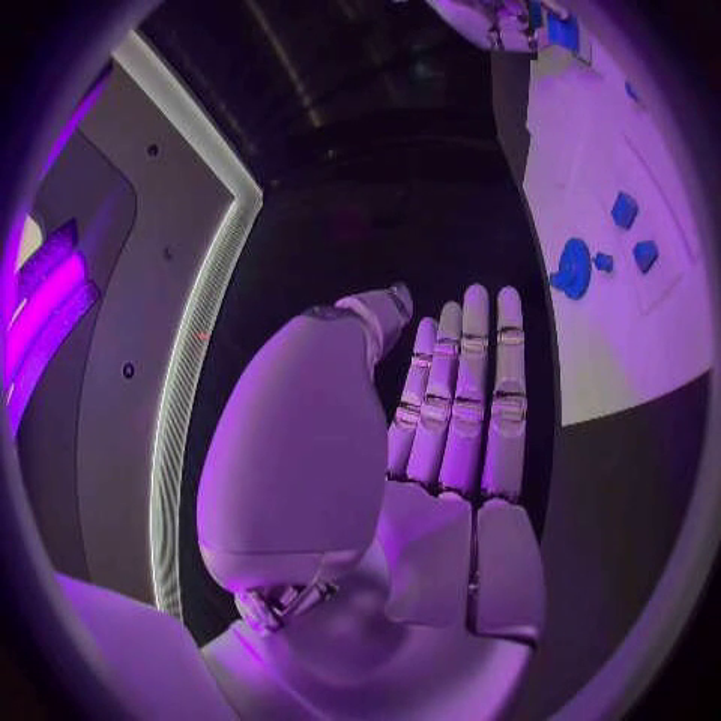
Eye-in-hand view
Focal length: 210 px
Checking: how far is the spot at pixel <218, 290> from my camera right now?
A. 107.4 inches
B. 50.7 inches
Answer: B
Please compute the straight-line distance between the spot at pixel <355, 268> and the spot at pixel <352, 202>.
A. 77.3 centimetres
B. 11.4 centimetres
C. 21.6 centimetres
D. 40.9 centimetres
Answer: D
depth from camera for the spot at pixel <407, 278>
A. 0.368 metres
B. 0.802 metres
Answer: B
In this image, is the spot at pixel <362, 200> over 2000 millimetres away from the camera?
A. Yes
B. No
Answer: B
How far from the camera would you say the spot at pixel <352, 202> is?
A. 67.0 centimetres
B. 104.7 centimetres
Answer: B
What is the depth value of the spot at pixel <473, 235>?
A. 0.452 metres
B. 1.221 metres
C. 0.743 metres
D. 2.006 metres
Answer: C
